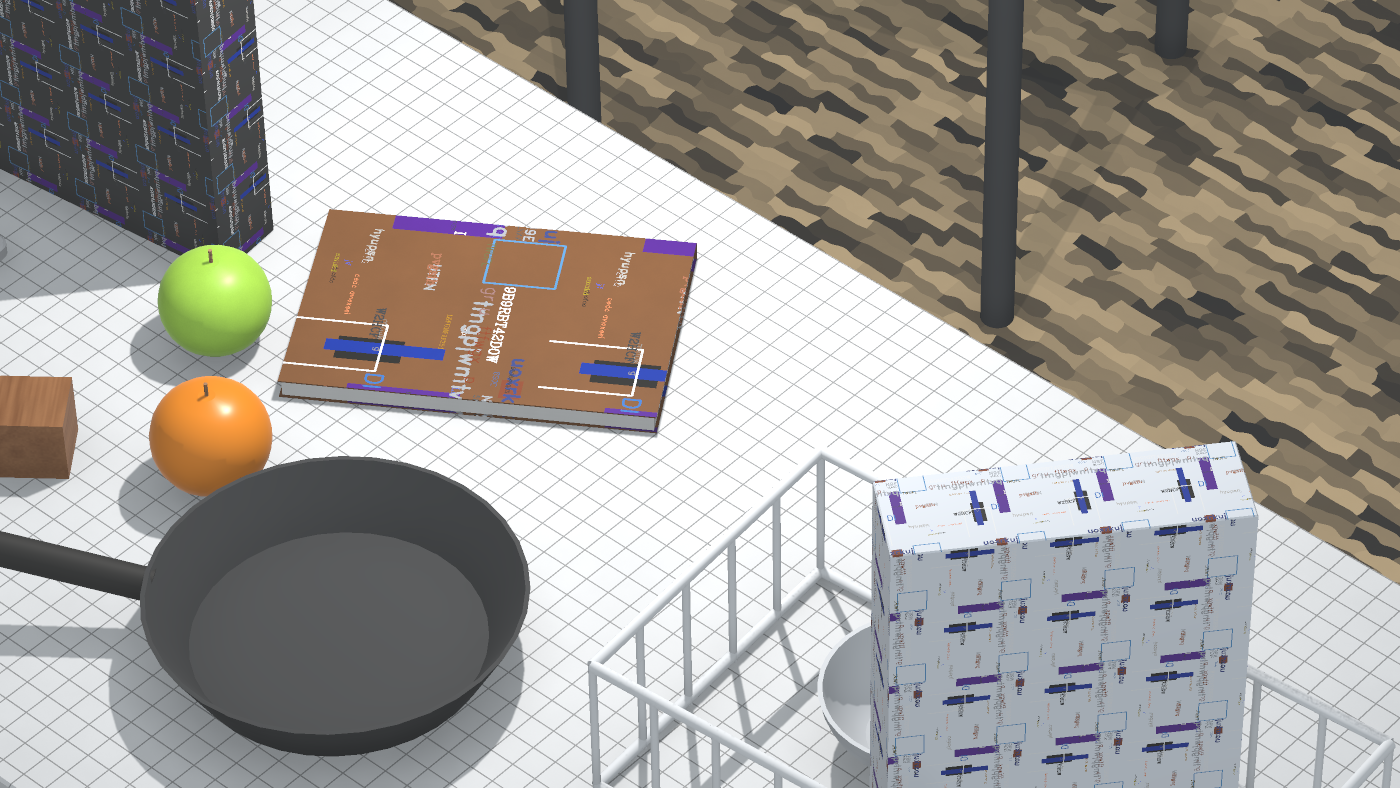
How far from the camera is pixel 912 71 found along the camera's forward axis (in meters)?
4.969

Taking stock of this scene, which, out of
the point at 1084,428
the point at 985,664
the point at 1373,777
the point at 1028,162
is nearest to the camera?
the point at 985,664

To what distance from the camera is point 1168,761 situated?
3.299 meters

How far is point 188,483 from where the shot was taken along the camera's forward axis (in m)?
3.598

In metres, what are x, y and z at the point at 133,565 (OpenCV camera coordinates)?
(-0.350, 0.106, 3.523)

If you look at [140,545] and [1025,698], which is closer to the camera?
[1025,698]

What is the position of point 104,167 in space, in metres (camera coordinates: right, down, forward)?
(-0.395, -0.150, 3.789)

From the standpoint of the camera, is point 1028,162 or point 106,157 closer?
point 106,157

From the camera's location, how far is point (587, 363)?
369.6cm

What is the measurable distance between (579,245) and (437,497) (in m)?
0.271

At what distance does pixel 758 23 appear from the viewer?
16.469 ft

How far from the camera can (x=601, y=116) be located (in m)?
4.932

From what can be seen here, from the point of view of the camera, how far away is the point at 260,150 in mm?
3760

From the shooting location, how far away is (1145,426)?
464.2 cm

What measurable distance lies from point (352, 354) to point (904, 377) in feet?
1.176

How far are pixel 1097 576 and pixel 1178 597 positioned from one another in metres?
0.053

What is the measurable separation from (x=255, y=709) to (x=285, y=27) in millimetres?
655
